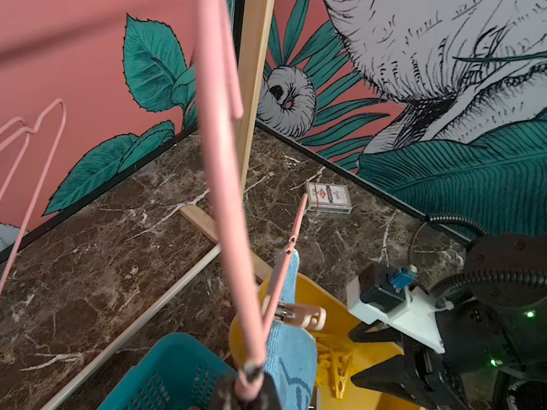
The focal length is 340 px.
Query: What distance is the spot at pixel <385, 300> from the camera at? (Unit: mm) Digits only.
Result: 310
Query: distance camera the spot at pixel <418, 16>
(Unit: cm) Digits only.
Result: 61.9
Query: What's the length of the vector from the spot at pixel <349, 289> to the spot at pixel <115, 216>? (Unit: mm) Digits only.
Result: 455
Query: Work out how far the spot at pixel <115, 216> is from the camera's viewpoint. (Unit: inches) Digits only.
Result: 23.6
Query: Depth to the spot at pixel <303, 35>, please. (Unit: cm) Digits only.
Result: 75.6
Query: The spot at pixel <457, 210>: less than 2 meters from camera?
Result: yes
